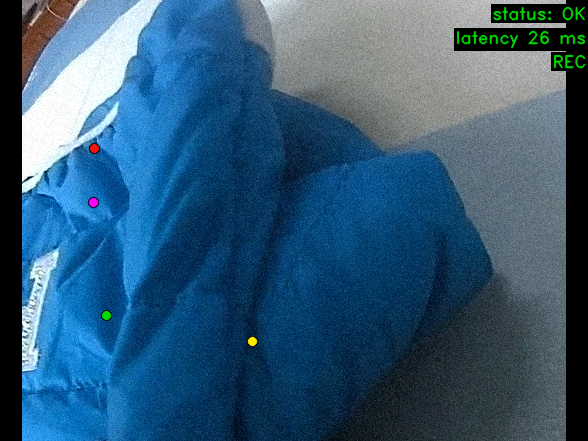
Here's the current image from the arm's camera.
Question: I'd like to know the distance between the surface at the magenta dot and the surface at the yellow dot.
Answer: 12.9 cm

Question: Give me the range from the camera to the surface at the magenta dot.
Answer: 18.3 cm

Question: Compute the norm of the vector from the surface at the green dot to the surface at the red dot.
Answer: 10.6 cm

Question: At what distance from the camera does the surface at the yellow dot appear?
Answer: 8.6 cm

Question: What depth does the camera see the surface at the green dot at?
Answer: 13.4 cm

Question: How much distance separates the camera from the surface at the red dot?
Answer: 20.8 cm

